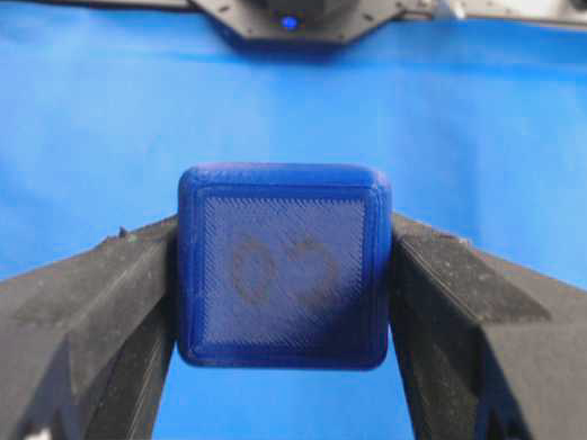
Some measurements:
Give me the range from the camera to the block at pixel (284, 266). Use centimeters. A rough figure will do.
14cm.
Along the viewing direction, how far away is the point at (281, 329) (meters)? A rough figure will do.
Around 0.14m.
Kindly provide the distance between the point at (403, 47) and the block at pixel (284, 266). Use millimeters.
Roughly 518mm in a straight line.
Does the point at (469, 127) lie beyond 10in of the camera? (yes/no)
Yes.
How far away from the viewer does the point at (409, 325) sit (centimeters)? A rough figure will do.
Roughly 14cm.
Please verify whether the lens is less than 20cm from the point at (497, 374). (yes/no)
Yes.
